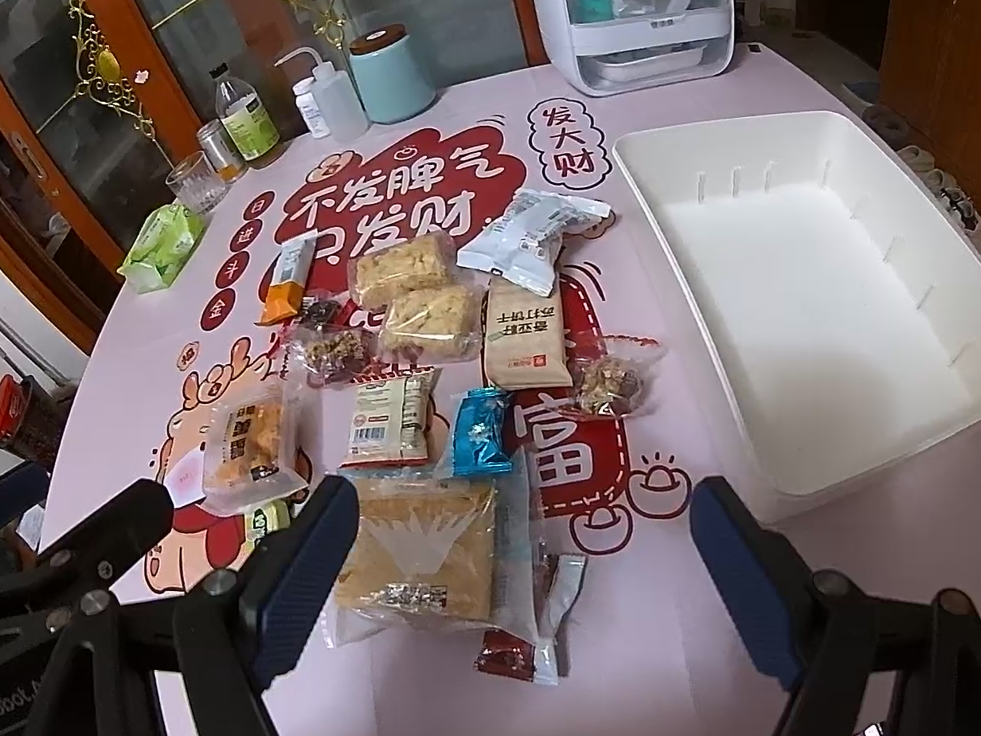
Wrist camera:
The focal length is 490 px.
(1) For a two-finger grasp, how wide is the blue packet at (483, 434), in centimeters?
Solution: 4 cm
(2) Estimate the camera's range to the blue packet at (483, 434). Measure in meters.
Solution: 0.31 m
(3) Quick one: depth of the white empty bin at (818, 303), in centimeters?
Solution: 35 cm
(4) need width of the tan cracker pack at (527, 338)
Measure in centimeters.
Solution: 6 cm
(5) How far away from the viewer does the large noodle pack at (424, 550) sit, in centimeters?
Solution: 28 cm
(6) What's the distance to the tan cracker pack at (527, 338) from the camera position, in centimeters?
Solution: 36 cm
